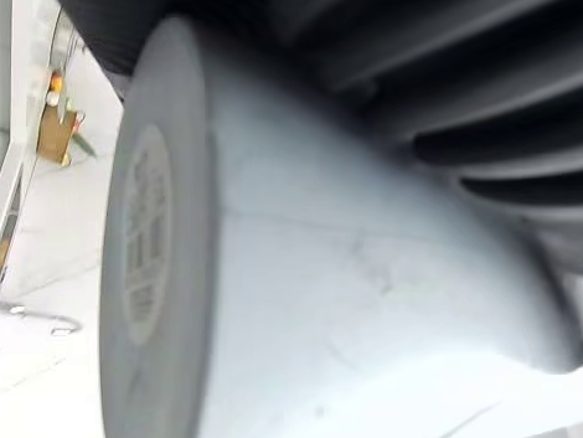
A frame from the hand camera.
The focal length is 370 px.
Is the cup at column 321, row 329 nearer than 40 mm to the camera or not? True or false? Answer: False
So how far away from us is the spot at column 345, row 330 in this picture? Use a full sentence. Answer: In this image, the depth of the spot at column 345, row 330 is roughly 63 mm.
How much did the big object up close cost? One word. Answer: Unknown
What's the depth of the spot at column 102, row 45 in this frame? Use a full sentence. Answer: The distance between the lens and the spot at column 102, row 45 is 76 mm.
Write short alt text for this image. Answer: A close-up of a smooth rounded object with a label on its flat end, next to ribbed gripper fingers.
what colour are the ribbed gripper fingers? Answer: The ribbed fingers are black.
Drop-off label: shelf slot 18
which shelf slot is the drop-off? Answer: The drop-off is shelf slot 18.
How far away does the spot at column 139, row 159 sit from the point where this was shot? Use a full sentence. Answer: The camera sees the spot at column 139, row 159 at a depth of 77 mm.
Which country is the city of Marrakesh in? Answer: Marrakesh is in Morocco.
